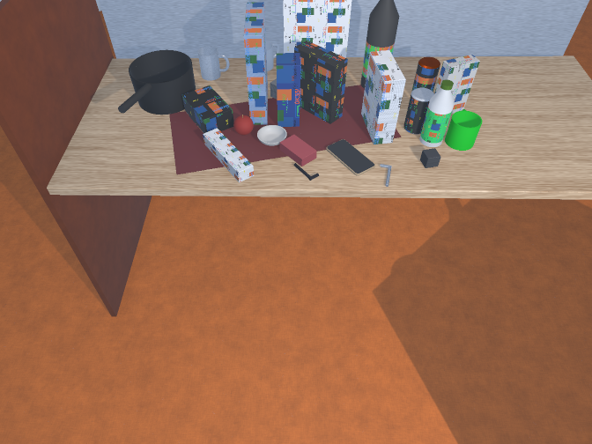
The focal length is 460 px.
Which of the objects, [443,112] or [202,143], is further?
[202,143]

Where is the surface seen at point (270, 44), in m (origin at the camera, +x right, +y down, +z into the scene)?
(-0.089, -0.620, 1.608)

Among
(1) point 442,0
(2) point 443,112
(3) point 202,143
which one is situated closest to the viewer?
(2) point 443,112

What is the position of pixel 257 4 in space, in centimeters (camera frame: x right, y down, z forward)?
(-11.2, -62.8, 132.9)

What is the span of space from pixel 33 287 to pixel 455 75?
1.747 m

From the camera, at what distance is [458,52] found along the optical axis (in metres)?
1.770

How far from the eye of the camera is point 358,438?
4.878ft

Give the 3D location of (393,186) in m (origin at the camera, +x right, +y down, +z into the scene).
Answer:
(0.260, -0.096, 1.255)

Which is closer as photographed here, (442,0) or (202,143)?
(202,143)

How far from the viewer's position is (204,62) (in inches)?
60.61

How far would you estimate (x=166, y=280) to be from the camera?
1869 millimetres

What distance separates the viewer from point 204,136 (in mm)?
1330

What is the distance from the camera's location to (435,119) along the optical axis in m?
1.291

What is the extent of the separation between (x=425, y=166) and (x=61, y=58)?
109.2 cm

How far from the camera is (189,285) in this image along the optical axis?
185.4 centimetres

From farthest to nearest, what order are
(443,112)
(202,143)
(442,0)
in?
1. (442,0)
2. (202,143)
3. (443,112)

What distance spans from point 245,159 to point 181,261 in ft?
2.713

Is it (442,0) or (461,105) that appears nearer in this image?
(461,105)

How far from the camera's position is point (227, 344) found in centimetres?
169.0

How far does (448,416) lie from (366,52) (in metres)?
1.206

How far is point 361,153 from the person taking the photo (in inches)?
52.29

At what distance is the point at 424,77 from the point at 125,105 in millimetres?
896

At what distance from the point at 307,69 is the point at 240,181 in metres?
0.404
